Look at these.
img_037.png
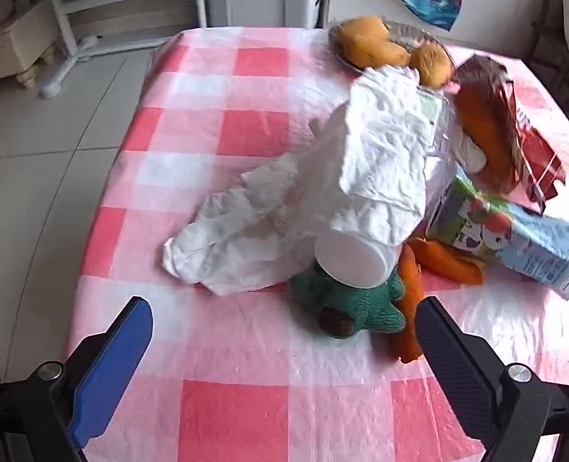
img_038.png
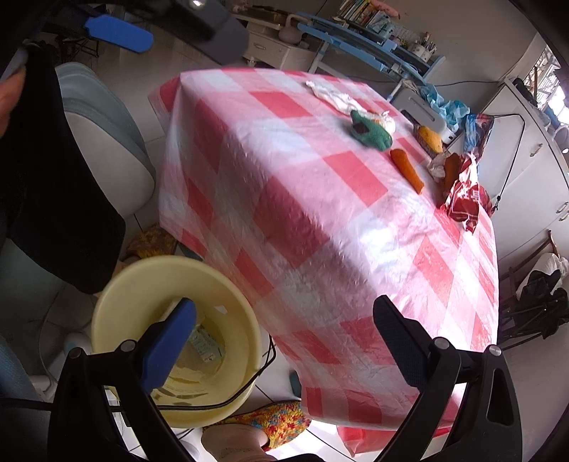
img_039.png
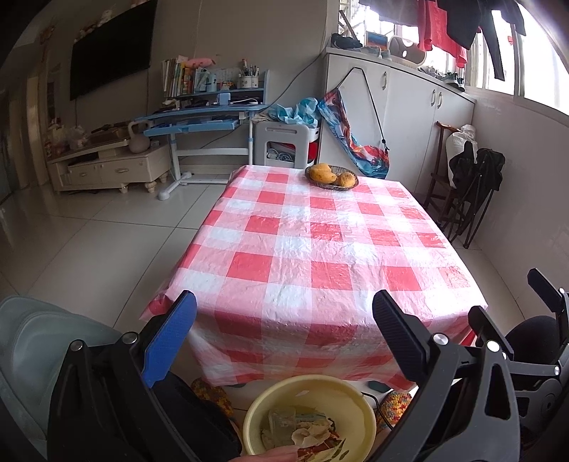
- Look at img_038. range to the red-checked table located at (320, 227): 13.4 cm
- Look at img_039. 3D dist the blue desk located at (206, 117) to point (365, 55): 102.4 cm
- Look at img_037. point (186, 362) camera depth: 17.1 cm
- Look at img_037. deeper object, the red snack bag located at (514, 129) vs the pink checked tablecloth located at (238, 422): the red snack bag
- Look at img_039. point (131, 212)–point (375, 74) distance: 177.0 cm
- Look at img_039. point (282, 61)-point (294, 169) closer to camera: point (294, 169)
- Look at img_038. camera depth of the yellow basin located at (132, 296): 25.3 cm
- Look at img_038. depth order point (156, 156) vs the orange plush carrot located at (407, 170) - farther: point (156, 156)
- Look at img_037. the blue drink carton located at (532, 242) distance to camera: 16.5 cm
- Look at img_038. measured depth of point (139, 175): 37.9 cm
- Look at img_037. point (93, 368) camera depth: 7.3 cm
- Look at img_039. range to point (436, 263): 31.5 cm
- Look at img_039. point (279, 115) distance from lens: 118.7 cm
